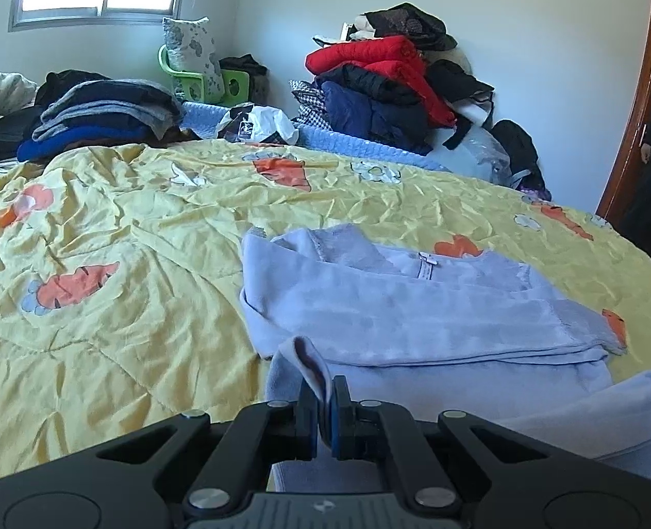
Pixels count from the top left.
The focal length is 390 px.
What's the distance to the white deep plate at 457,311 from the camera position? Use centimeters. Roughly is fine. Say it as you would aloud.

Can't see any white deep plate

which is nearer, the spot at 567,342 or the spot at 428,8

The spot at 567,342

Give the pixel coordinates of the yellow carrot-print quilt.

120,258

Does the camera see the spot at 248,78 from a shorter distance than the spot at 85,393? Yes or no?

No

